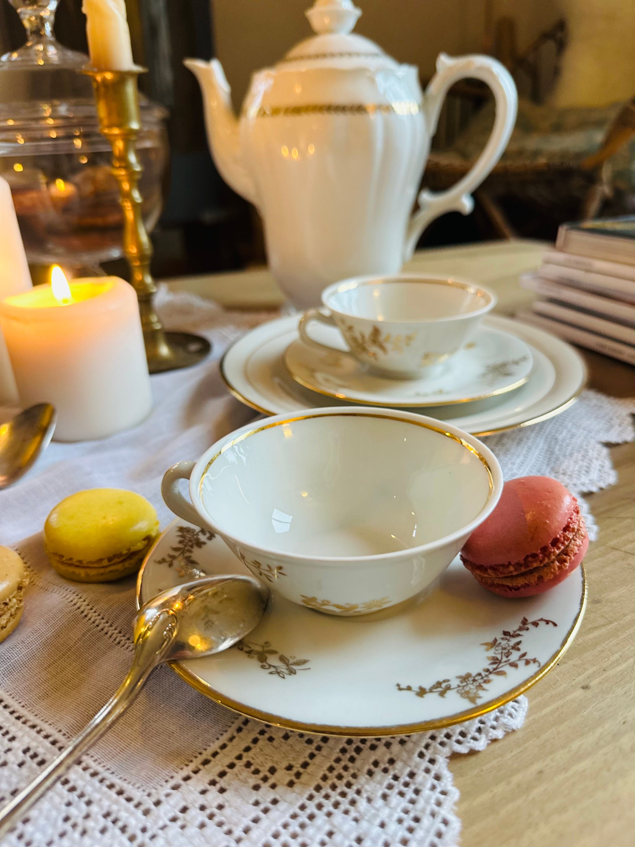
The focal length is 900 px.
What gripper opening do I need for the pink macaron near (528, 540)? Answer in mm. I'd put it at 42 millimetres.
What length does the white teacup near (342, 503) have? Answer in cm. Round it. Roughly 12 centimetres at its longest.
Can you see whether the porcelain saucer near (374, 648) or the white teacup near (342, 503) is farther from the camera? I think the white teacup.
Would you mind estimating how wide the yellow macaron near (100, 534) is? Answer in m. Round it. 0.04 metres, roughly.
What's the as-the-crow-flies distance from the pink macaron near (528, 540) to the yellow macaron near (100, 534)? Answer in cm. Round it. Best guess: 15 centimetres.
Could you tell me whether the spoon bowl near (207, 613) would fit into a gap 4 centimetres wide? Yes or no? yes
